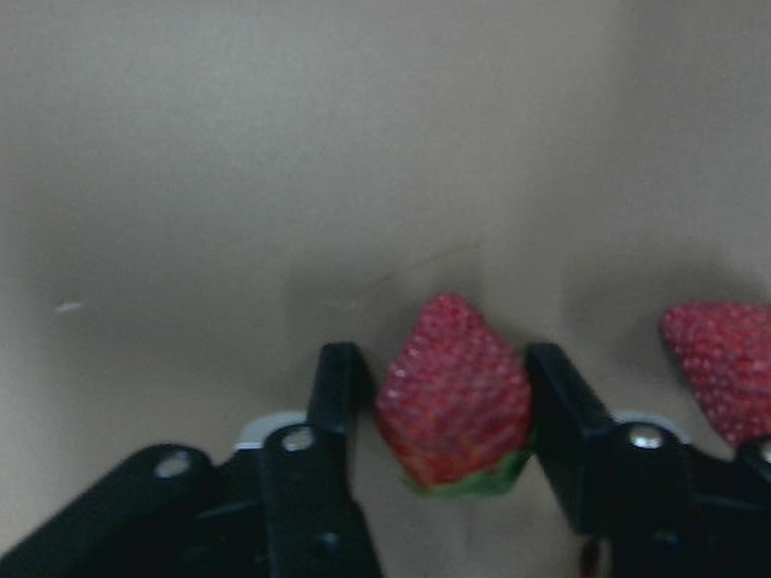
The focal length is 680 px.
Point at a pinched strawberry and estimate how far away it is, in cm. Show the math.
Position in the image: (455, 389)
Edges: (454, 294), (454, 494)
Size in pixels = 494 − 294 = 200 px
Real size ≈ 3.8 cm
Depth = focal length × real size ÷ size in pixels = 680 × 3.8 ÷ 200 = 12.9 cm
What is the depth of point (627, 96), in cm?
13.0
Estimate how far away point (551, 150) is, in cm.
13.4
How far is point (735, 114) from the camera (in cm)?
13.1
